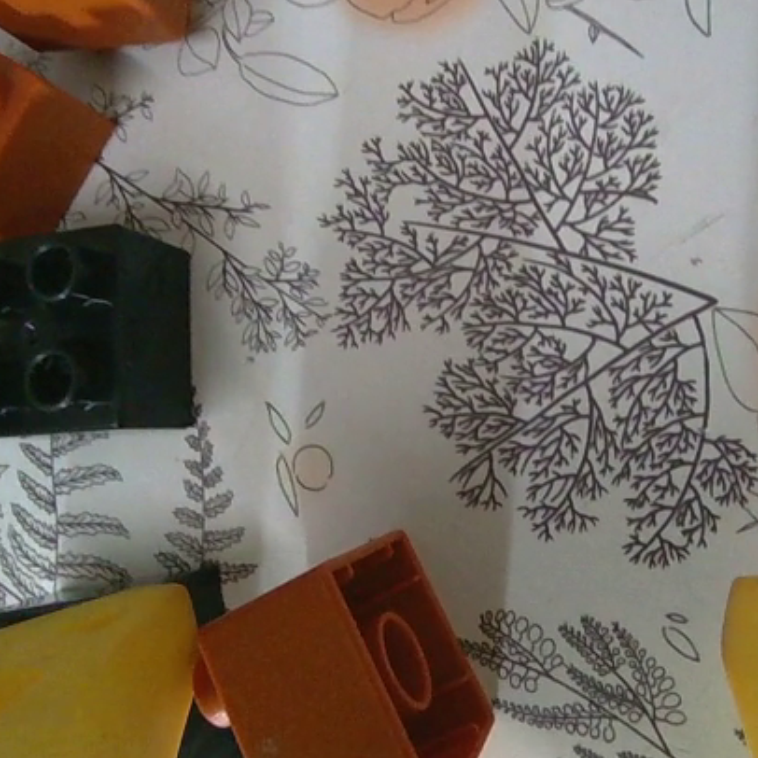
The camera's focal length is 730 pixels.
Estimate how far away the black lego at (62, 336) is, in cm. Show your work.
Physical size ~ 3.1 cm
Opposite edges: (57, 233), (68, 432)
Size in pixels = sqrt((68 - 57)**2 + (432 - 233)**2) = 199 px
Distance = focal length * physical size / size in pixels = 730 * 3.1 / 199 = 11.4 cm
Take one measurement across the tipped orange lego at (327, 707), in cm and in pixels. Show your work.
Physical size ~ 3.2 cm
Opposite edges: (242, 751), (457, 642)
Size in pixels = sqrt((457 - 242)**2 + (751 - 642)**2) = 241 px
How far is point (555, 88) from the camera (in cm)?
11.7
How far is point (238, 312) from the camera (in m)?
0.125
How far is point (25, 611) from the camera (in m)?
0.110
